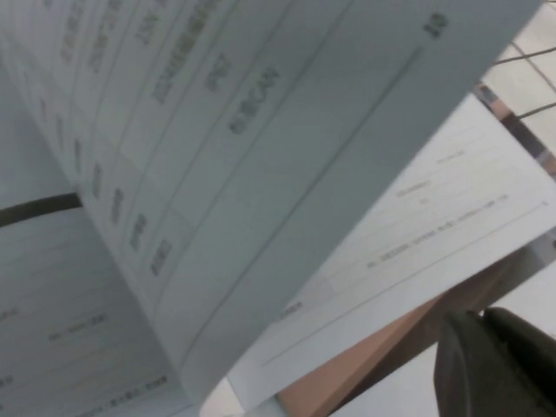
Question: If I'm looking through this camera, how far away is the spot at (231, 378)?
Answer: about 0.235 m

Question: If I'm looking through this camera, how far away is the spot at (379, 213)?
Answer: about 0.282 m

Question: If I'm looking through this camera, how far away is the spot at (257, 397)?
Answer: about 0.233 m

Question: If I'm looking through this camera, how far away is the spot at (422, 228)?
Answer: about 0.280 m

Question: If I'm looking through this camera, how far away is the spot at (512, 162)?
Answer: about 0.308 m

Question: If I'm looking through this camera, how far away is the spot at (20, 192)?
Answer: about 0.248 m

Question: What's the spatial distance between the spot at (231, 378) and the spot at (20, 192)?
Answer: about 0.131 m

